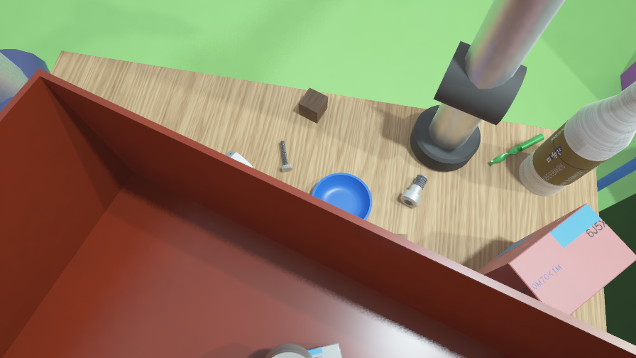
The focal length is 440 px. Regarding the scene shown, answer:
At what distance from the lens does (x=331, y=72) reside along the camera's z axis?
1558 mm

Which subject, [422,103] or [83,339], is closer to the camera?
[83,339]

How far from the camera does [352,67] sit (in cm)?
156.7

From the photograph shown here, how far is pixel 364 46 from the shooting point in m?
1.601

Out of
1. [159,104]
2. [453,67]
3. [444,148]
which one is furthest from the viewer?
[159,104]

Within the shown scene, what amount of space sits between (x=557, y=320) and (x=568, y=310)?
0.236 ft

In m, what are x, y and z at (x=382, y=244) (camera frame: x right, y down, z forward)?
(0.052, 0.053, 0.352)

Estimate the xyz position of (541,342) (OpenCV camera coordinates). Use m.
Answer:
(0.200, 0.146, 0.390)

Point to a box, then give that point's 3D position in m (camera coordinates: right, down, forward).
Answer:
[563, 261], at (0.220, 0.074, 0.392)

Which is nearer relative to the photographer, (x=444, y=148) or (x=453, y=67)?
(x=453, y=67)

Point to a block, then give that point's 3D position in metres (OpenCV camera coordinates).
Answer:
(313,105), at (-0.006, -0.100, 0.596)

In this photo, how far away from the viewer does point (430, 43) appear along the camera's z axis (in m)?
1.610

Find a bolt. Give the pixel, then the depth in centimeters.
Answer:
(286,165), 58.0 centimeters

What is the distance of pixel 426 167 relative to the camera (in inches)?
23.49

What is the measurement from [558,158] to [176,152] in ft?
1.383

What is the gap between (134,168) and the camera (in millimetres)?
561

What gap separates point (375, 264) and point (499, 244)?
224 millimetres

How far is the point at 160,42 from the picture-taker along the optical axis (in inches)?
62.79

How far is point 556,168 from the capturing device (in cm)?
51.8

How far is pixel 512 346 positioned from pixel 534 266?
4.57 inches
